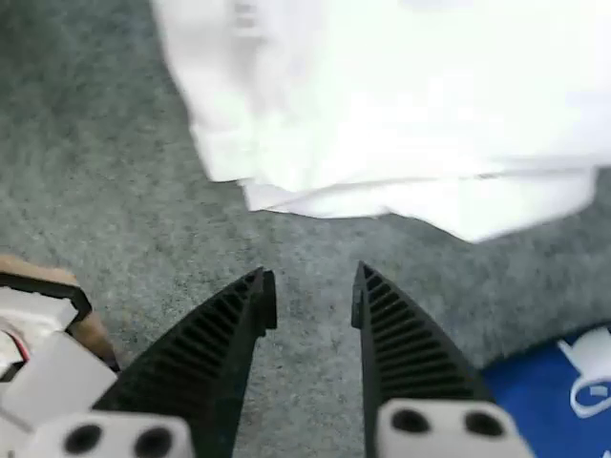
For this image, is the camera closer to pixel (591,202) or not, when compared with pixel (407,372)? No
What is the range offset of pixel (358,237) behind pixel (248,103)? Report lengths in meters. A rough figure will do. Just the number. 0.03
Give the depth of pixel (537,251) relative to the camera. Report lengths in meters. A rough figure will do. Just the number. 0.20
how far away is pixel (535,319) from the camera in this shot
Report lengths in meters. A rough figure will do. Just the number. 0.21
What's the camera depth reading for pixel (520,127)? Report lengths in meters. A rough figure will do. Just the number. 0.16
